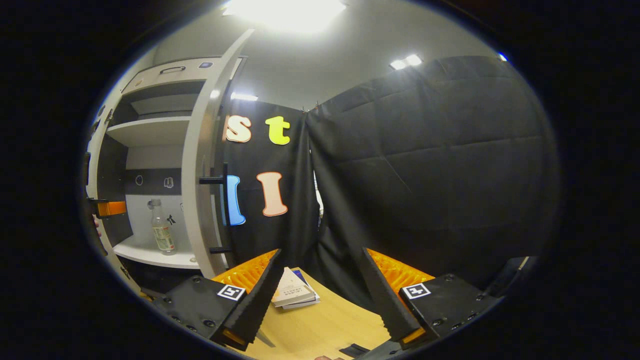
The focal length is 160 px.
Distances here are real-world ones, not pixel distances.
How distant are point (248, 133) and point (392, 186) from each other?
0.895 metres

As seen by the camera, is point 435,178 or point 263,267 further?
point 435,178

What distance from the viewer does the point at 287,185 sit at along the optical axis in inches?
42.09

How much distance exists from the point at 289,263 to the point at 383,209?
79.4 centimetres

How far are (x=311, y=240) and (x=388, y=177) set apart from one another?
0.777 metres

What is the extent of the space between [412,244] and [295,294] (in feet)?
1.804

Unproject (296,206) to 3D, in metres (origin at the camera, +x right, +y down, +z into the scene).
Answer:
(-0.176, 0.179, 1.086)

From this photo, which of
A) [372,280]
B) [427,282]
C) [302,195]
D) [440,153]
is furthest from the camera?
[302,195]

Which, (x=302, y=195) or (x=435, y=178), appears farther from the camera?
(x=302, y=195)

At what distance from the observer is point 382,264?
0.350 ft

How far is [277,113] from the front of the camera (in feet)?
3.532

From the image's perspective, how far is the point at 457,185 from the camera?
0.428 m

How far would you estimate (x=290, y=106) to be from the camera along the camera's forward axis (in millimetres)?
1463

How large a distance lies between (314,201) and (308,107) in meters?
0.983

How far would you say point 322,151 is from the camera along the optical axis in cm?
105.5

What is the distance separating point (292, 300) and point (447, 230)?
0.681 metres

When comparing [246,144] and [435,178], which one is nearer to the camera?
[435,178]

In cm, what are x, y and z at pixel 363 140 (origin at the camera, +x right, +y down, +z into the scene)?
(21.6, -24.9, 76.5)

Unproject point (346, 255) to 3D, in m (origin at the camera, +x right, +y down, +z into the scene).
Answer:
(0.158, 0.520, 0.915)

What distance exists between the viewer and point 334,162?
947 mm

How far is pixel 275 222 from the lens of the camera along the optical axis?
3.165ft

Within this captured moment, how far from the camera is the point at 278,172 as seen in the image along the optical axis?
1.028 m

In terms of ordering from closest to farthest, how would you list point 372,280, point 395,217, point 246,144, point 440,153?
point 372,280
point 440,153
point 395,217
point 246,144
